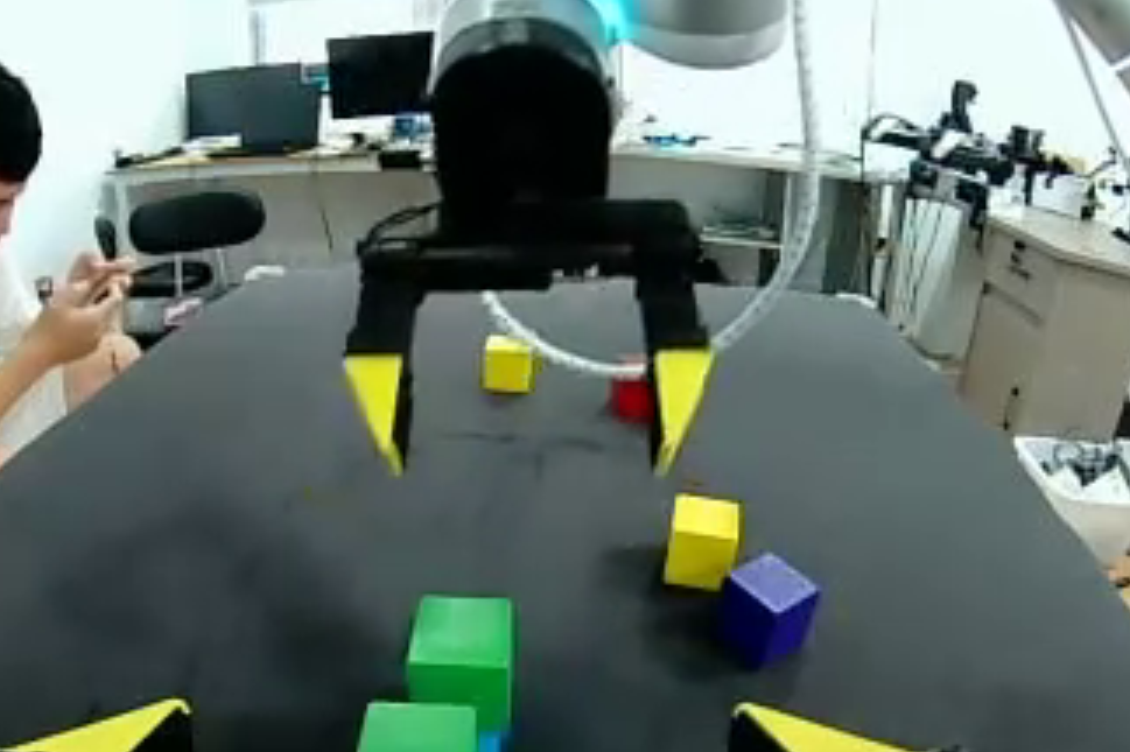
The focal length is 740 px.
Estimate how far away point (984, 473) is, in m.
0.40
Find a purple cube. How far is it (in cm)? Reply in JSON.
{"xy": [767, 603], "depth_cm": 26.5}
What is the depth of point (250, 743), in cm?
24.9
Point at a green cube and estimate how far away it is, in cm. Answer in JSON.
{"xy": [418, 746], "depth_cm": 18.1}
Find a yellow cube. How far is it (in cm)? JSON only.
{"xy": [708, 526], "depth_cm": 31.3}
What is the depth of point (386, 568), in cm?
34.3
